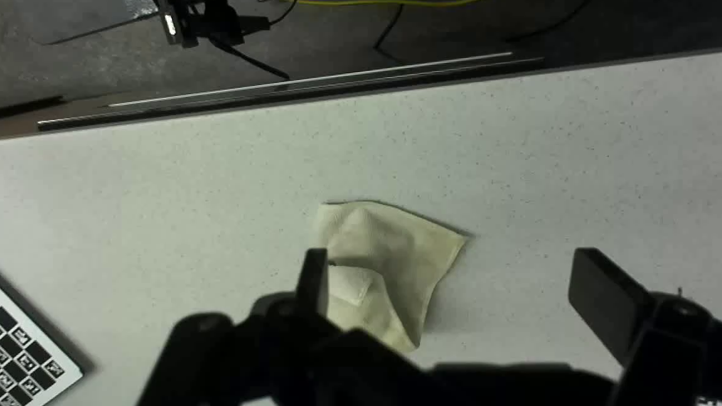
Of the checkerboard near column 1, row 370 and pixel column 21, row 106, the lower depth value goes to the checkerboard near column 1, row 370.
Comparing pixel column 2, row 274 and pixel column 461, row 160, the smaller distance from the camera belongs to pixel column 461, row 160.
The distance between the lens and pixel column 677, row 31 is 1058 millimetres.
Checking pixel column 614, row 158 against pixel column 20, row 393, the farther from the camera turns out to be pixel column 20, row 393.
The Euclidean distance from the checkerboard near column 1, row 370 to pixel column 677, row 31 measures 1449 millimetres.
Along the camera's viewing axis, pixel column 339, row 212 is 442 millimetres out.
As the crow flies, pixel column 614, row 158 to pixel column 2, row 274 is 698 millimetres.
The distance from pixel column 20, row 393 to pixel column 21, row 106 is 1079 millimetres.
